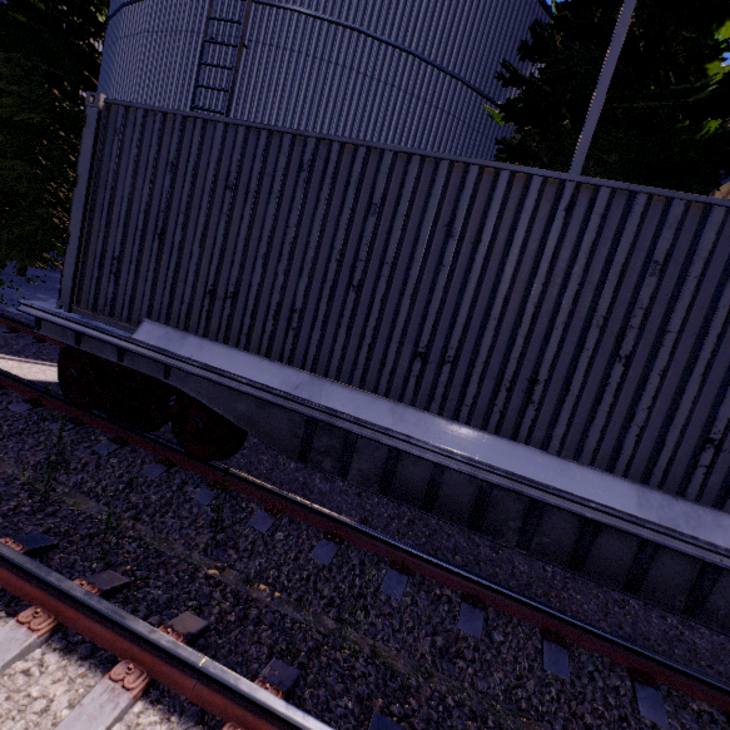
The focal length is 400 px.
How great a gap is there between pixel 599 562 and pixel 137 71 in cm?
1495

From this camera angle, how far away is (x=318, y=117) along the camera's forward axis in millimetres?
10069

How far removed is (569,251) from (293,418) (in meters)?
3.11

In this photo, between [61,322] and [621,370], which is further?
[61,322]

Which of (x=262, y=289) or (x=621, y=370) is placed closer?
(x=621, y=370)

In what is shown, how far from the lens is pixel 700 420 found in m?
3.28

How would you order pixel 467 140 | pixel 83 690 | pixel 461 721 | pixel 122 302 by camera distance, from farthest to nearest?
pixel 467 140 > pixel 122 302 > pixel 461 721 > pixel 83 690

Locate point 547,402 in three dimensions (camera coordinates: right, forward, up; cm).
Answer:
(167, 363, -34)

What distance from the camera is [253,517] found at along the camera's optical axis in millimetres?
4484

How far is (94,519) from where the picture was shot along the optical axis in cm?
403

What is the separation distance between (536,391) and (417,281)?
4.96 ft

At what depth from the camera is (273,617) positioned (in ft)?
11.0

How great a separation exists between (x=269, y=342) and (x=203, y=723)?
10.2ft

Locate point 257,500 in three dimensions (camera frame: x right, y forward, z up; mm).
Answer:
(-1272, 4781, -1603)

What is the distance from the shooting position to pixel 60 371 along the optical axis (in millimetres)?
5585

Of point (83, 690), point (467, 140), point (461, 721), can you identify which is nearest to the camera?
point (83, 690)

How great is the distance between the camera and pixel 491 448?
12.0ft

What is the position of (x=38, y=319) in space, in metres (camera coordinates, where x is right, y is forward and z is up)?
(-4.24, 5.29, 0.58)

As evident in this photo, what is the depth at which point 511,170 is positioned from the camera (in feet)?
11.6

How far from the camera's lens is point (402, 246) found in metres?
3.92

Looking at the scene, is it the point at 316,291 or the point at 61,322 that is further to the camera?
the point at 61,322

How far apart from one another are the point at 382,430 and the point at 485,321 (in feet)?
4.65

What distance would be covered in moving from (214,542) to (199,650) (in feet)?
4.15
